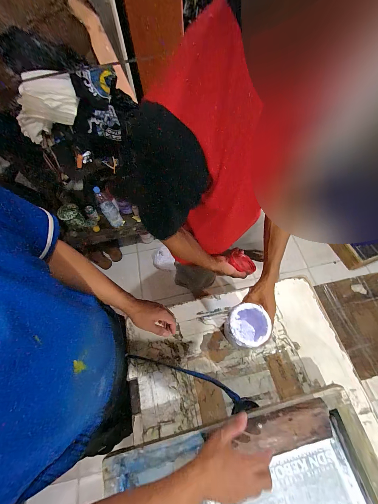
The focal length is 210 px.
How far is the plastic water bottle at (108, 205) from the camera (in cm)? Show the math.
Edge pixels: (94, 186), (121, 227)
Actual size ≈ 30.1 cm
Apparent size = √((121 - 94)² + (227 - 186)²) = 49 px
Distance from the camera = focal length · actual size / apparent size = 210 · 30.1 / 49 = 129.0 cm
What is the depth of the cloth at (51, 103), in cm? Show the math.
Edge pixels: (41, 70), (41, 145)
Actual size ≈ 32.3 cm
Apparent size = 145 - 70 = 75 px
Distance from the camera = focal length · actual size / apparent size = 210 · 32.3 / 75 = 90.4 cm
